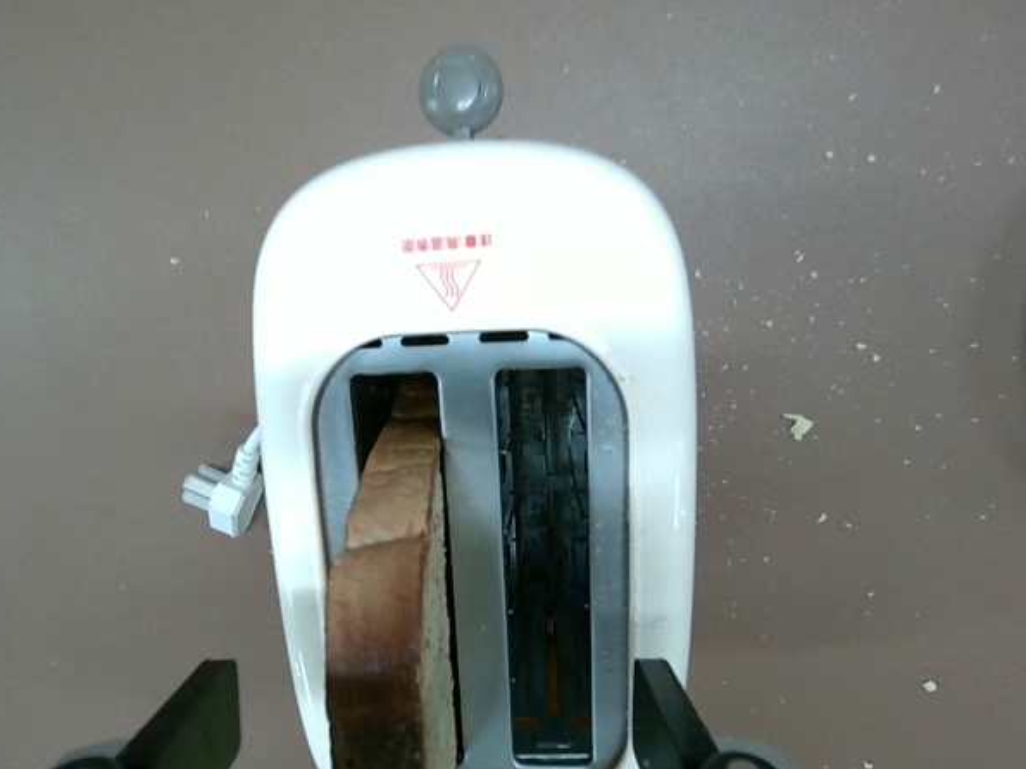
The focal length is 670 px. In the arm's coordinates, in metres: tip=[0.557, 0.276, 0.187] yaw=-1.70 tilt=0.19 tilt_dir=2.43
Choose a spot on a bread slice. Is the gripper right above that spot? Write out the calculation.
Bread slice: pixel (388, 630)
Going straight down, the gripper lands at: (437, 673)
Error right in the image ≈ -0.005 m
Error up in the image ≈ 0.027 m
Image right, in the arm's axes = (cos(yaw), sin(yaw)) = (cos(-1.70), sin(-1.70)) = (-0.129, -0.992)
Image up, in the arm's axes = (-sin(yaw), cos(yaw)) = (0.992, -0.129)
Move = error right · image right + error up · image up = -0.005 · (-0.129, -0.992) + 0.027 · (0.992, -0.129) = (0.027, 0.001) m
New position = tip + move = (0.557, 0.276) + (0.027, 0.001) = (0.584, 0.277) m
Distance to move = √(0.027² + 0.001²) = 0.027 m
Lined up (within 0.02 m)? 0.027 ≥ 0.02, so no
